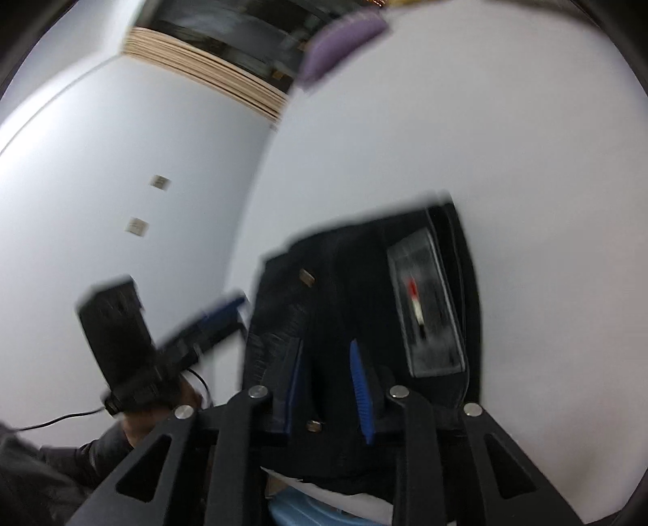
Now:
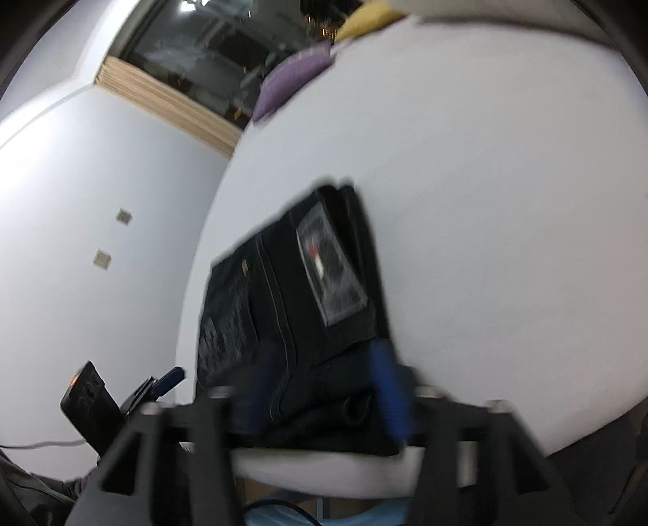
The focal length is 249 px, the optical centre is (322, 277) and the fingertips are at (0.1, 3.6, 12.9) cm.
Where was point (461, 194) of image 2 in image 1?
[593, 254]
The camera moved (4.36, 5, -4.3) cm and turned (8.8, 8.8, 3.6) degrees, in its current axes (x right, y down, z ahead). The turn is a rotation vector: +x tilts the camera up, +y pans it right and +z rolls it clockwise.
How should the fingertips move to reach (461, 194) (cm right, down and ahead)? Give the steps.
In image 1: (593, 254)
Lens distortion: large, but it has little effect on this depth
With the camera's turn undone = (593, 254) rotated by (-8.8, -8.8, -3.6) degrees = (519, 279)
Parallax in y = 279 - 194 = 85 px
Pixels from centre = 279 - 277 = 2 px
Depth = (focal length * move down - pixels from centre * move ahead) / parallax = (249 * 5 - 2 * (-4.3)) / 85 = (1245 - (-8.6)) / 85 = 1253.6 / 85 = 14.7 cm
Right of the camera: about 9.7 cm
Down from the camera: about -5.8 cm
Offset = (right, down, depth) - fingertips = (9.7, -5.8, 14.7) - (0.1, 3.6, 12.9) = (9.6, -9.4, 1.8) cm
Would the fingertips close on that exact spot? no
